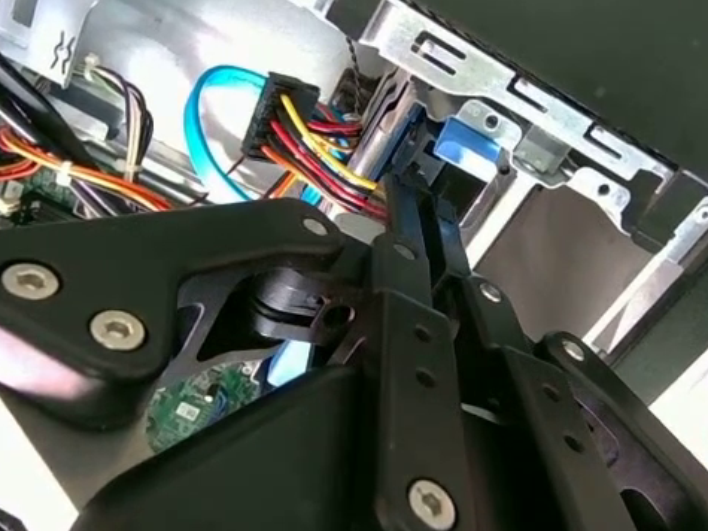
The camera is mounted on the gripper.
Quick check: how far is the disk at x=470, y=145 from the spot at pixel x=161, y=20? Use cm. About 21.1 centimetres
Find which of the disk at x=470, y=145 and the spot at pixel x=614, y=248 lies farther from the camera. The spot at pixel x=614, y=248
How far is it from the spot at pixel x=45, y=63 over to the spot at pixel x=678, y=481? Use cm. About 26.4 centimetres
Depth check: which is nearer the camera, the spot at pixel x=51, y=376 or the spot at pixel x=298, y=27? The spot at pixel x=51, y=376
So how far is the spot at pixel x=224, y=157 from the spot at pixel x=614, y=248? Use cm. About 21.2 centimetres
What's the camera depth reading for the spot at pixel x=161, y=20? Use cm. About 29.1 centimetres
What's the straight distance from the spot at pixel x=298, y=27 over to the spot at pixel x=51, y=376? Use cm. About 25.7 centimetres
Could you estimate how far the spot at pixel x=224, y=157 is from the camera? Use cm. About 32.2 centimetres
